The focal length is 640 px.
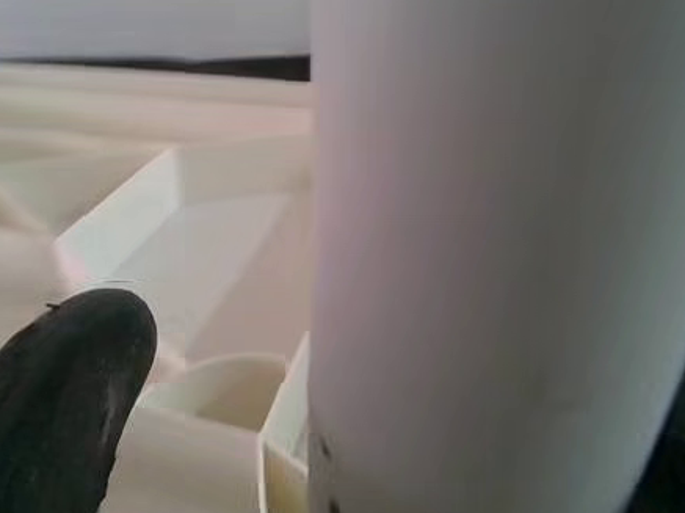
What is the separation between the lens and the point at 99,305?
8.2cm

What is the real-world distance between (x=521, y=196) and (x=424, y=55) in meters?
0.012

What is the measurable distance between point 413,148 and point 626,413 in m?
0.030

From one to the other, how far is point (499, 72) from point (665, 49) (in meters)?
0.010

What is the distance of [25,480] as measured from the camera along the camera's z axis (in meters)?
0.061

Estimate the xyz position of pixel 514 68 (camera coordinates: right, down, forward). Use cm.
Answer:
(1.1, -1.3, 4.3)

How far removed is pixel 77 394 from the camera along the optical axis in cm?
7.0

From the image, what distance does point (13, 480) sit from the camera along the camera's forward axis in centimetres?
5.9

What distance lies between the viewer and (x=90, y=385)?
0.073 meters

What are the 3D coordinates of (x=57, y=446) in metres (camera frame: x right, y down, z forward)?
(-0.030, 0.020, 0.065)

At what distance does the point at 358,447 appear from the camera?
6.2cm

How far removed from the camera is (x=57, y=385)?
0.068 meters

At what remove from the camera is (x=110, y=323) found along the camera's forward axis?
80 millimetres

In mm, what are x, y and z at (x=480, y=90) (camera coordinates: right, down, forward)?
(9, -11, 45)

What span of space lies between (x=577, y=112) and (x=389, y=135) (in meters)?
0.013

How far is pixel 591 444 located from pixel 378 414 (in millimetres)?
18

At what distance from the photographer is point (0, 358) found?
2.73 inches
